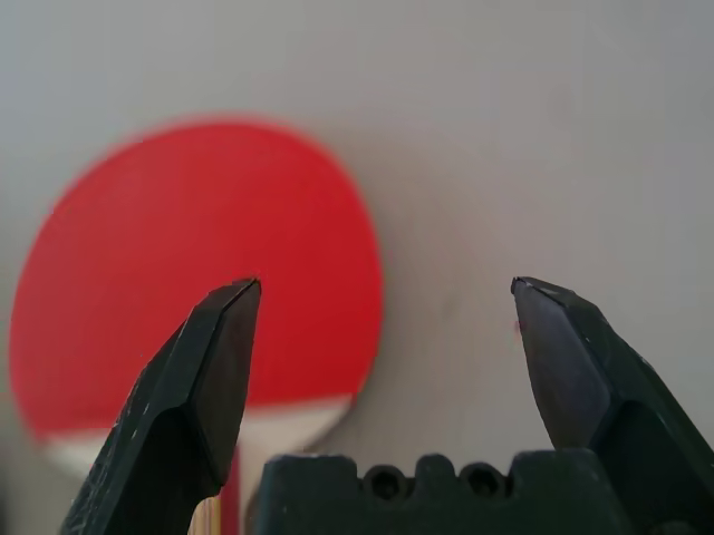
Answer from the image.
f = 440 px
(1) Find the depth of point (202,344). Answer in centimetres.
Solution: About 8.4 centimetres from the camera.
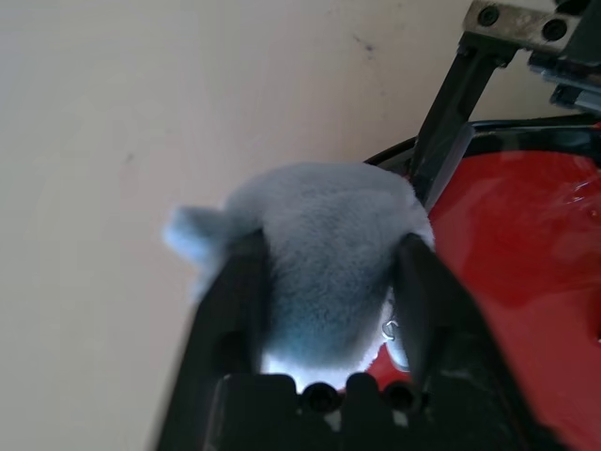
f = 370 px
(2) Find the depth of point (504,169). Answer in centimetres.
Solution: About 17.1 centimetres from the camera.
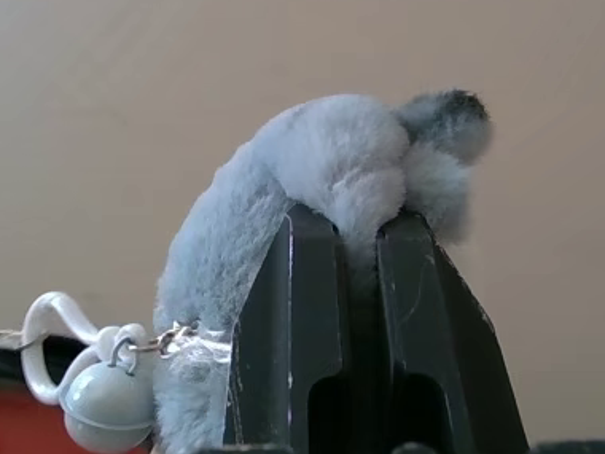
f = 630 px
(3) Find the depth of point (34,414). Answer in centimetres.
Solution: About 18.0 centimetres from the camera.
